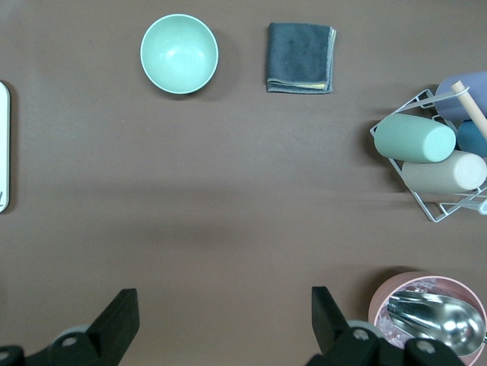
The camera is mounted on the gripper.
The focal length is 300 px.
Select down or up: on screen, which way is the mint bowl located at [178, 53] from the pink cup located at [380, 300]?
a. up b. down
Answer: a
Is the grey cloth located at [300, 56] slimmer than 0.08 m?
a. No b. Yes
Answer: a
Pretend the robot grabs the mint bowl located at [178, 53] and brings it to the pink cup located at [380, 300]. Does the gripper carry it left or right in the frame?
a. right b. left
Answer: a
